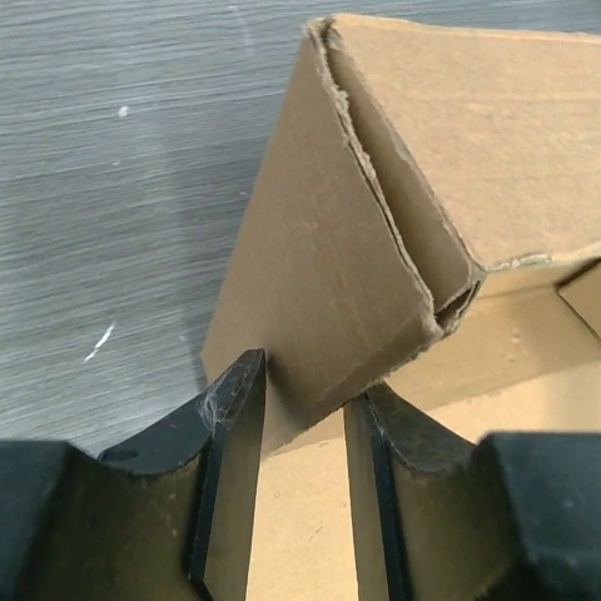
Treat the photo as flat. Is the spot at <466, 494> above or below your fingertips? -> In the photo, the spot at <466, 494> is below the fingertips.
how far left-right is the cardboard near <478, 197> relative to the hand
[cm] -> Roughly 3.2 cm to the right.
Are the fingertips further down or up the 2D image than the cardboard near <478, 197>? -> The fingertips are further down in the 2D image.
